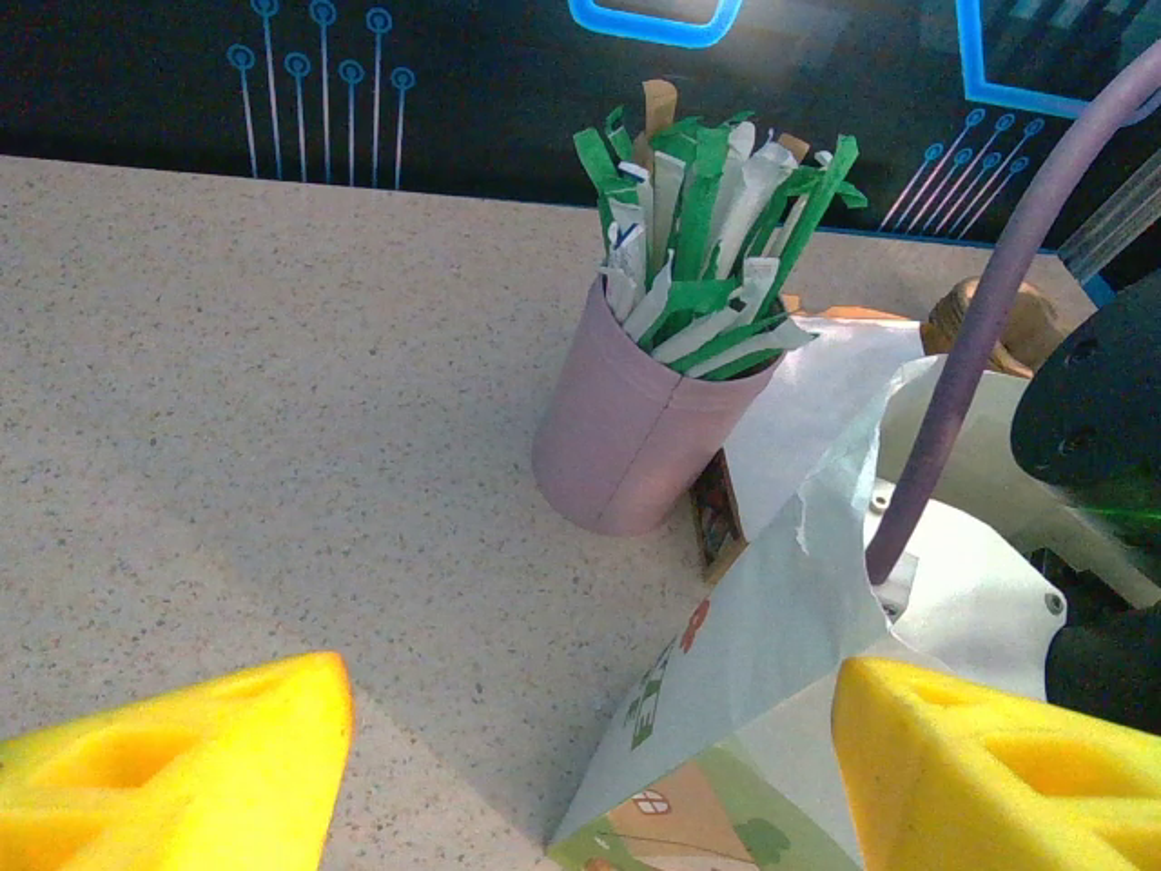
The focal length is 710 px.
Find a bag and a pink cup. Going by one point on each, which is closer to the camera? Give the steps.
Bag: pixel (712, 770), depth ≈ 20.1 cm
Pink cup: pixel (630, 430), depth ≈ 36.0 cm
Comparison: 20.1 < 36.0
Answer: bag
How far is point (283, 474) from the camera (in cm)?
41.1
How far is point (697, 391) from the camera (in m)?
0.33
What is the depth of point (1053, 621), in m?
0.19
